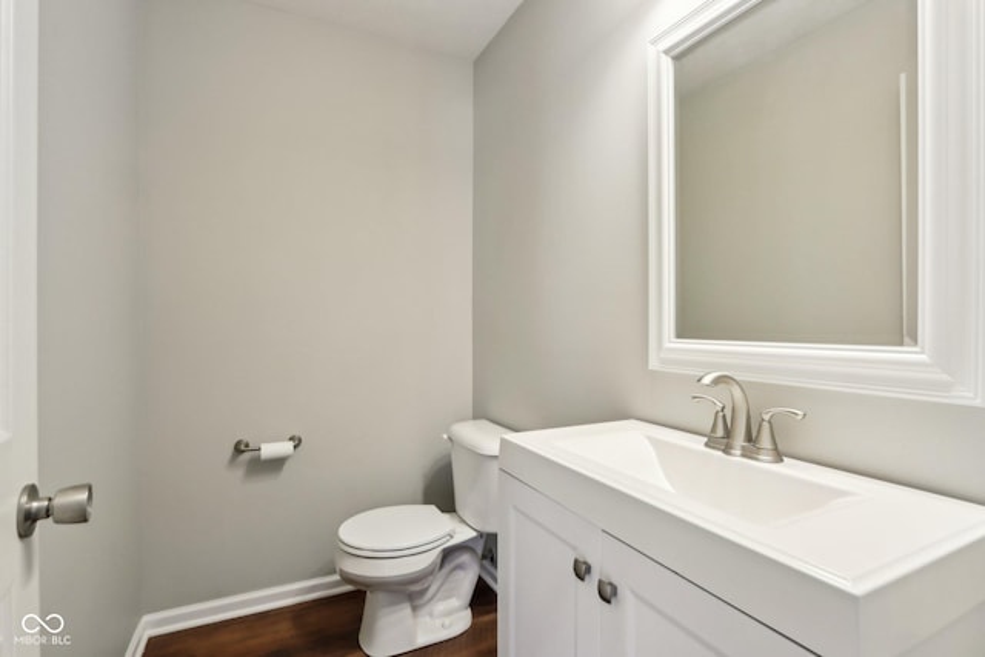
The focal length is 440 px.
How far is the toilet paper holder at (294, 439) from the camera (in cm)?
178.4
